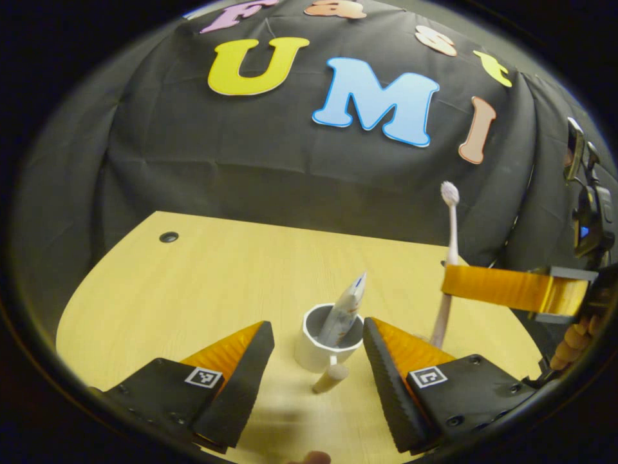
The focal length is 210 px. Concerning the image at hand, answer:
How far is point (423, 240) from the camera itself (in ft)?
2.46

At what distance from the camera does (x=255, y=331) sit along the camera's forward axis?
0.397ft

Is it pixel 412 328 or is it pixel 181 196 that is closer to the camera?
pixel 412 328

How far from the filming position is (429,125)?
52.9cm

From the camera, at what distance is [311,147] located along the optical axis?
57.9 centimetres

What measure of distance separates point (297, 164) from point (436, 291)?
22.98 inches

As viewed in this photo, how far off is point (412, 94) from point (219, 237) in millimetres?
786

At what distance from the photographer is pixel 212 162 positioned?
58.2 centimetres

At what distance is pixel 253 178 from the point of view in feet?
2.02

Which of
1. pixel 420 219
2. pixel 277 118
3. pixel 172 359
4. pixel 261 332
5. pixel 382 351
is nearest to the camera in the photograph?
pixel 382 351

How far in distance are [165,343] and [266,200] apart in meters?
0.55

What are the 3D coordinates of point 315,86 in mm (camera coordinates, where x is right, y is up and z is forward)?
(13, 505, 478)

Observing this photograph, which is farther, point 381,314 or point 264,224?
point 264,224

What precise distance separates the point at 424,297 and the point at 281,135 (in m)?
0.65

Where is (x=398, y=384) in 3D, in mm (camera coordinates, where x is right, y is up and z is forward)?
(39, -77, 61)

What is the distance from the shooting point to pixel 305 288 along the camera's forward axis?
411 mm

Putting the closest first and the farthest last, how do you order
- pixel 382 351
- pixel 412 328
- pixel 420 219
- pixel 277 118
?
pixel 382 351, pixel 412 328, pixel 277 118, pixel 420 219

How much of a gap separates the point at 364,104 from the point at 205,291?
69.5cm

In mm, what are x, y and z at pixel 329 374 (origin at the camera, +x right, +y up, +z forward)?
(18, -153, 151)

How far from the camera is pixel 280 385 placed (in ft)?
0.67

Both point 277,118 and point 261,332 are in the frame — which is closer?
point 261,332

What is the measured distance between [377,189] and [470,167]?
0.42 metres

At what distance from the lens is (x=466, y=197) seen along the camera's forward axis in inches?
25.15
